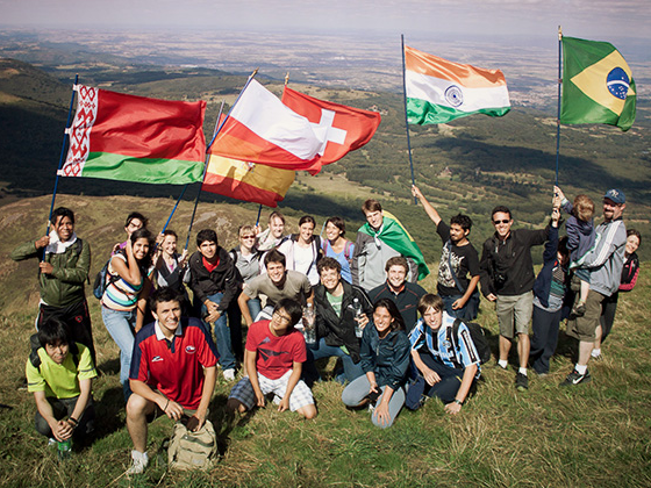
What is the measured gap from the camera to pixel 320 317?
5.82m

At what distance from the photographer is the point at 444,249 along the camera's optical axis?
6.16m

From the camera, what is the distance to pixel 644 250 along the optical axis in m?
76.7

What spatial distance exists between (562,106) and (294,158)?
4.31 m

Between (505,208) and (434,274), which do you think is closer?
(505,208)

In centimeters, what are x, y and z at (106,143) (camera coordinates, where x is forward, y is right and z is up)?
(644, -324, 149)

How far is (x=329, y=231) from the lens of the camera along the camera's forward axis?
6648 millimetres

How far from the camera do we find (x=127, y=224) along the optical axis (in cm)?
600

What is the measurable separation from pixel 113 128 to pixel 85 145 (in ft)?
1.57

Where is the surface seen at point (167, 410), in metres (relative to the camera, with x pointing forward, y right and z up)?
(4.25, -1.54, -1.63)

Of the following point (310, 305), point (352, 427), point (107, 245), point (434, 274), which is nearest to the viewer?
point (352, 427)

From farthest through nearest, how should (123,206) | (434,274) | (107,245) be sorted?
(123,206) > (107,245) > (434,274)

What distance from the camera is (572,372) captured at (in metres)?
5.71

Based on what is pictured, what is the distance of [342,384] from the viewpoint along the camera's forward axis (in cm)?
589

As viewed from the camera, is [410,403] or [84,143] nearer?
[410,403]

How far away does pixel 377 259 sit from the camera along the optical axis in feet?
21.7

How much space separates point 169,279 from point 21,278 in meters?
60.9

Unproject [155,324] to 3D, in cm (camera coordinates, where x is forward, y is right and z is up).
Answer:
(442, -173, -82)

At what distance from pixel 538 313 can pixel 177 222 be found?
5302cm

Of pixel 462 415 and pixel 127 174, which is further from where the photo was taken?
pixel 127 174

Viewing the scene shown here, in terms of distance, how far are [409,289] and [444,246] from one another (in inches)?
40.2

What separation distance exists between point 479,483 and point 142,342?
3.49 metres

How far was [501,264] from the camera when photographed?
18.7 feet
